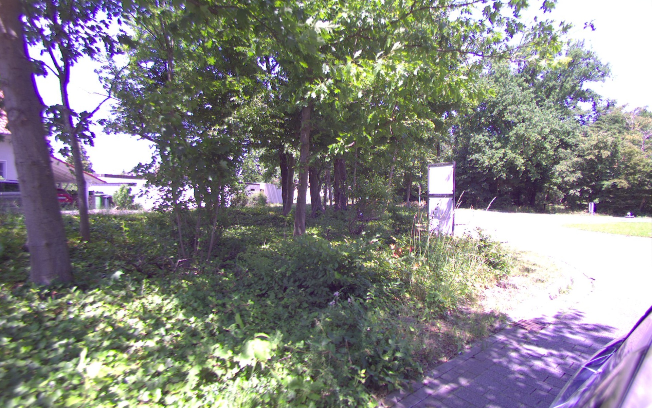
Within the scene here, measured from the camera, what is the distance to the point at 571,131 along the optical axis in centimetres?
3366

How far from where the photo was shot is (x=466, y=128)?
39.2 meters

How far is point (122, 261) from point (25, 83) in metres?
2.98

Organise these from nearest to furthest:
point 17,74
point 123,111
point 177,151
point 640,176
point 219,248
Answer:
point 17,74 → point 177,151 → point 219,248 → point 123,111 → point 640,176

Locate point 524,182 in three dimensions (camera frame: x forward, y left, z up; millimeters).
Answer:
(44257, -26592, 2190)

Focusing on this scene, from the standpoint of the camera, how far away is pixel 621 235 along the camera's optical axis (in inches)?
498

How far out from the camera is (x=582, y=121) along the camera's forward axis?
36241mm

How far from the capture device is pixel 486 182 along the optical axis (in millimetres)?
39206

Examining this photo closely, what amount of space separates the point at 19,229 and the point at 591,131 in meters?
41.4

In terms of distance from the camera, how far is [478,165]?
38.1 meters

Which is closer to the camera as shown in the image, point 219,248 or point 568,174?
point 219,248

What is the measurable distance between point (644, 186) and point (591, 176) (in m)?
3.77

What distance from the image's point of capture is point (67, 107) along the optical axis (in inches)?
299

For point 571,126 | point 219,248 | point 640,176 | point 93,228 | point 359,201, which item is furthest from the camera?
point 571,126

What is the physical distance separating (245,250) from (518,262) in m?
5.73

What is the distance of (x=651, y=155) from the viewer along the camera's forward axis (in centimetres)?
3194

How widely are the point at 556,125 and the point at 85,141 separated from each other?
38.1 meters

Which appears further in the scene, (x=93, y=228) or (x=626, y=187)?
(x=626, y=187)

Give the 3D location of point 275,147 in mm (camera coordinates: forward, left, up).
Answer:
(14219, 1964, 2137)

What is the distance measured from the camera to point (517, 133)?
3312cm

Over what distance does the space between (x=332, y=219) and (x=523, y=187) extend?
38.1m

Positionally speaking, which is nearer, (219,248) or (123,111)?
(219,248)

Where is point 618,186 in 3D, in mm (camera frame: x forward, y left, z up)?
(29654, -26074, 1119)
